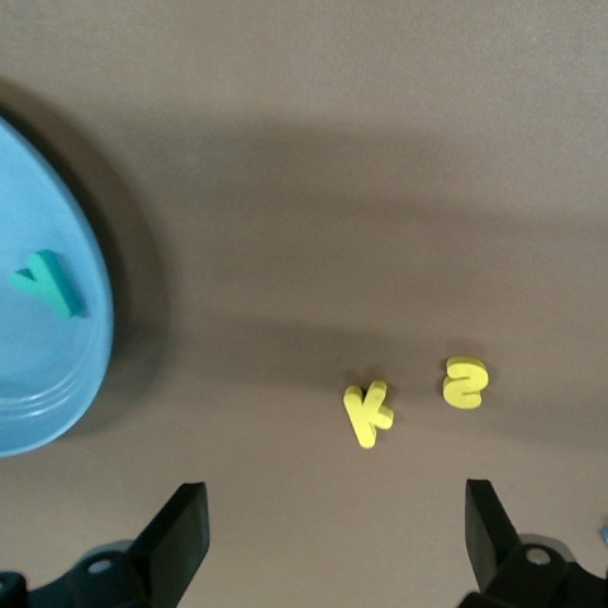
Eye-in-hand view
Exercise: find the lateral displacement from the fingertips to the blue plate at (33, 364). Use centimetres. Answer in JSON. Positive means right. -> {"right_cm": -16.8}
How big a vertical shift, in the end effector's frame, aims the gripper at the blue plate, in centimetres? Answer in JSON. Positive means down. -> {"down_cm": -2.5}
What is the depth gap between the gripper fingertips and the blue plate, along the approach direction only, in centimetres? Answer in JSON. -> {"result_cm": 9.7}
